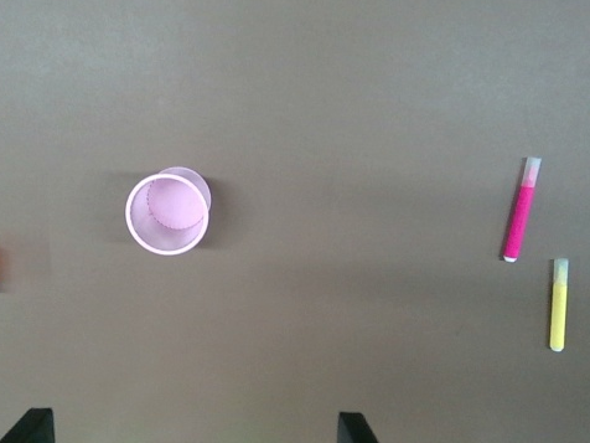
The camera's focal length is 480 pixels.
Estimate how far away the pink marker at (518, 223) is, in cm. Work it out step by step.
Real size ≈ 13.0 cm
Edges: (510, 260), (534, 158)
Size in pixels = √((534 − 510)² + (260 − 158)²) = 105 px
Distance = focal length × real size ÷ size in pixels = 480 × 13.0 ÷ 105 = 59.4 cm
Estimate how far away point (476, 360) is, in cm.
67.1
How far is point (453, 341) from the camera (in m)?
0.663
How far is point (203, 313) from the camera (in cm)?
66.1
